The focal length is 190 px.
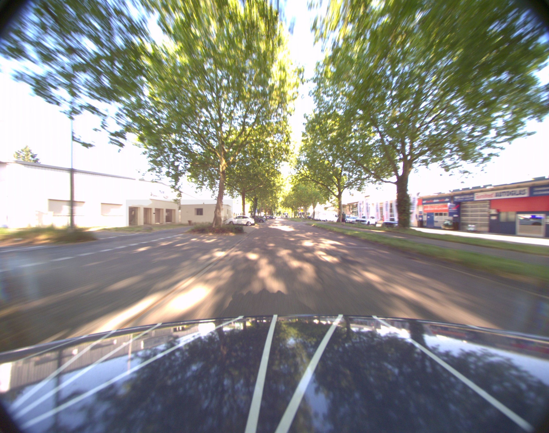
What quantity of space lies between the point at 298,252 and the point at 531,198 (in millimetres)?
25184

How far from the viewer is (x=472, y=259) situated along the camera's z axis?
741cm

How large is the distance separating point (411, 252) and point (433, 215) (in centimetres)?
2838

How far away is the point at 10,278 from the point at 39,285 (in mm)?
1061

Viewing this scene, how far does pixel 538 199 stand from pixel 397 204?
1502cm

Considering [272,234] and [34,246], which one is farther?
[272,234]

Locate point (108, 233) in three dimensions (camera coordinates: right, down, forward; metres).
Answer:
(-11.70, 1.02, 13.51)

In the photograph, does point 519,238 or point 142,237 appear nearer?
point 142,237

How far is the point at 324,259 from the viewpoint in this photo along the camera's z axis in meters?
8.13

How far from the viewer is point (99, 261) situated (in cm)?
647

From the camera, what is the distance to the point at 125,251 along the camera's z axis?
821cm

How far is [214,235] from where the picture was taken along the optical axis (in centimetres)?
1434

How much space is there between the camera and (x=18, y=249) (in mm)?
7751

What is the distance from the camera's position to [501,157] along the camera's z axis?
12606mm

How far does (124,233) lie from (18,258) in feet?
25.0

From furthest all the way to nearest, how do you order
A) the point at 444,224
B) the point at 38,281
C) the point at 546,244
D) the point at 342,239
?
the point at 444,224 > the point at 546,244 > the point at 342,239 > the point at 38,281

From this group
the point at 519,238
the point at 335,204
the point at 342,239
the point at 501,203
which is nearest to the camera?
the point at 342,239

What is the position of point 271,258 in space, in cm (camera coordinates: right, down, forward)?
(-17, 175, 845)

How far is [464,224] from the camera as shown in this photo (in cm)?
2544

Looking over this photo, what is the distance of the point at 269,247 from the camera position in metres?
10.0

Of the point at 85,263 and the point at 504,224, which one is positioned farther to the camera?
the point at 504,224

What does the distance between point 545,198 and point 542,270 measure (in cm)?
2039

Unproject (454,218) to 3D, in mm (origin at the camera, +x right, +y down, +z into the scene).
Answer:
(24299, -54, 26145)
